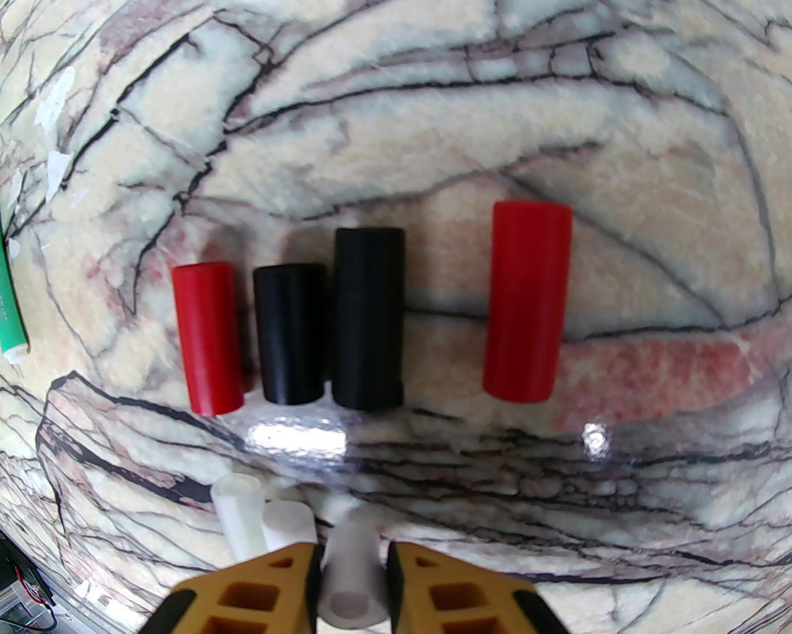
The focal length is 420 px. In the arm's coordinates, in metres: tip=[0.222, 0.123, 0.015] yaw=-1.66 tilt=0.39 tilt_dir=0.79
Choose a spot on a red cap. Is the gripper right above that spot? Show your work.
Red cap: pixel (532, 232)
Where the gripper would land: (367, 528)
Offset right in the picture ≈ 0.030 m
Offset up in the picture ≈ 0.067 m
Picture right, in the arm's axes = (cos(yaw), sin(yaw)) = (cos(-1.66), sin(-1.66)) = (-0.089, -0.996)
Picture up, in the arm's axes = (-sin(yaw), cos(yaw)) = (0.996, -0.089)
Move = offset right · picture right + offset up · picture up = 0.030 · (-0.089, -0.996) + 0.067 · (0.996, -0.089) = (0.064, -0.036) m
Target = tip + move = (0.222, 0.123) + (0.064, -0.036) = (0.286, 0.087) m
Distance to move = √(0.064² + (-0.036)²) = 0.073 m
Lined up (within 0.02 m)? 0.073 ≥ 0.02, so no
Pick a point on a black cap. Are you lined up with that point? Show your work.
Black cap: pixel (369, 256)
Where the gripper would land: (367, 528)
Offset right in the picture ≈ -0.002 m
Offset up in the picture ≈ 0.062 m
Picture right, in the arm's axes = (cos(yaw), sin(yaw)) = (cos(-1.66), sin(-1.66)) = (-0.089, -0.996)
Picture up, in the arm's axes = (-sin(yaw), cos(yaw)) = (0.996, -0.089)
Move = offset right · picture right + offset up · picture up = -0.002 · (-0.089, -0.996) + 0.062 · (0.996, -0.089) = (0.062, -0.004) m
Target = tip + move = (0.222, 0.123) + (0.062, -0.004) = (0.284, 0.119) m
Distance to move = √(0.062² + (-0.004)²) = 0.062 m
Lined up (within 0.02 m)? 0.062 ≥ 0.02, so no
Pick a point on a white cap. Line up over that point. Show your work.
White cap: pixel (287, 522)
Where the gripper would land: (367, 528)
Offset right in the picture ≈ -0.024 m
Offset up in the picture ≈ -0.009 m
Picture right, in the arm's axes = (cos(yaw), sin(yaw)) = (cos(-1.66), sin(-1.66)) = (-0.089, -0.996)
Picture up, in the arm's axes = (-sin(yaw), cos(yaw)) = (0.996, -0.089)
Move = offset right · picture right + offset up · picture up = -0.024 · (-0.089, -0.996) + (-0.009) · (0.996, -0.089) = (-0.007, 0.025) m
Target = tip + move = (0.222, 0.123) + (-0.007, 0.025) = (0.215, 0.148) m
Distance to move = √((-0.007)² + 0.025²) = 0.026 m
Lined up already (within 0.02 m)? 0.026 ≥ 0.02, so no
